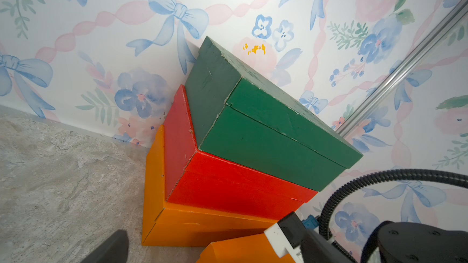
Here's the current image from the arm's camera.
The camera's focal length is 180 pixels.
Relative to my fingers, the red shoebox at (208, 181) is on my left.
The separation between the fingertips and the bottom orange shoebox at (175, 225) measures 11.0 inches.
In the gripper's forward direction, the gap from the tips to the red shoebox at (208, 181) measures 6.9 inches.
